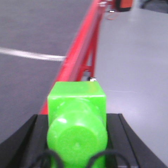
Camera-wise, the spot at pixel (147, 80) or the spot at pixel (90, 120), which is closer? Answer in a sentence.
Comparing how far the spot at pixel (147, 80) and the spot at pixel (90, 120) are from the camera, the nearer is the spot at pixel (90, 120).
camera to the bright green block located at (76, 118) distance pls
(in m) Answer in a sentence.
From the viewpoint of this photo, the bright green block located at (76, 118) is 0.087 m away.
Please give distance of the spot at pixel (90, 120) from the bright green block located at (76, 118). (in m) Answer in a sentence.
Measured in 3D, the distance from the spot at pixel (90, 120) to the bright green block located at (76, 118) is 0.007 m.
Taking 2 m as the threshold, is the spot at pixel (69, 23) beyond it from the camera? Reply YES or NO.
NO
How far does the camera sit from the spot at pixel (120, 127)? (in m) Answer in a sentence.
The spot at pixel (120, 127) lies at roughly 0.100 m from the camera.
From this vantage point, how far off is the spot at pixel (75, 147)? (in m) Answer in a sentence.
In camera coordinates, the spot at pixel (75, 147) has a depth of 0.084 m.
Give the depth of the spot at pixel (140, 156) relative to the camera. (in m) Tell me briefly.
The spot at pixel (140, 156) sits 0.077 m from the camera.
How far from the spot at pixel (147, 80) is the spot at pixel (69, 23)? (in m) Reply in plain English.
Straight-line distance, the spot at pixel (69, 23) to the spot at pixel (147, 80): 1.083 m.
